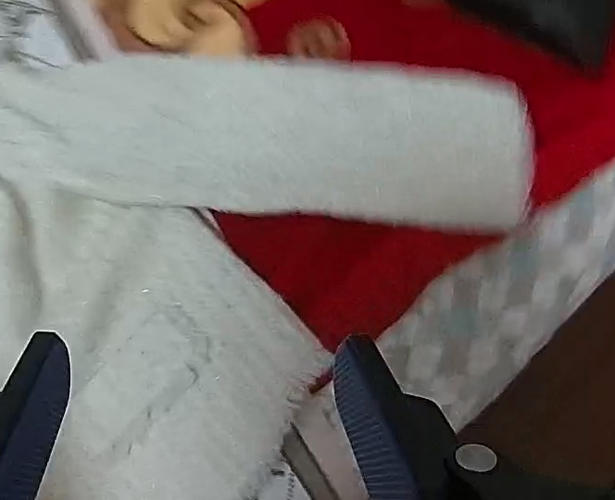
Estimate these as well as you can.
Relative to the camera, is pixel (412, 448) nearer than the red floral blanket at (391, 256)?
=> Yes.
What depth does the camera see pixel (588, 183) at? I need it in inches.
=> 17.1
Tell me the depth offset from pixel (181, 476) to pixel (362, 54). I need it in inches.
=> 3.8
